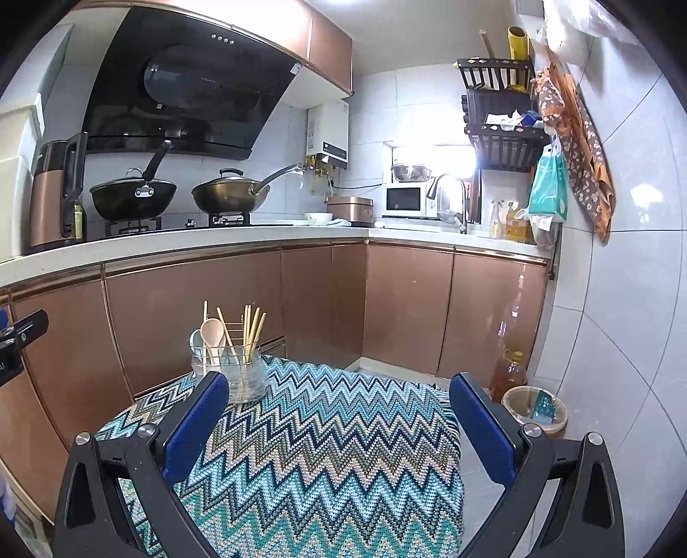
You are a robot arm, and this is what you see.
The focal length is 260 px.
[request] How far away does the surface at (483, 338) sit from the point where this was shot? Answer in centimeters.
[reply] ~111.4 cm.
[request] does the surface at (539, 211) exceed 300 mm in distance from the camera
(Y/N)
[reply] Y.
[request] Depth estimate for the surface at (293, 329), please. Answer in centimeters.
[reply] ~98.2 cm.
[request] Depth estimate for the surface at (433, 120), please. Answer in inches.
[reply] ~57.9 in.
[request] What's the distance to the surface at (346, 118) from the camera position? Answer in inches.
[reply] ~65.6 in.
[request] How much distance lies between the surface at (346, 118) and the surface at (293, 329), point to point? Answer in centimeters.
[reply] ~164.6 cm.
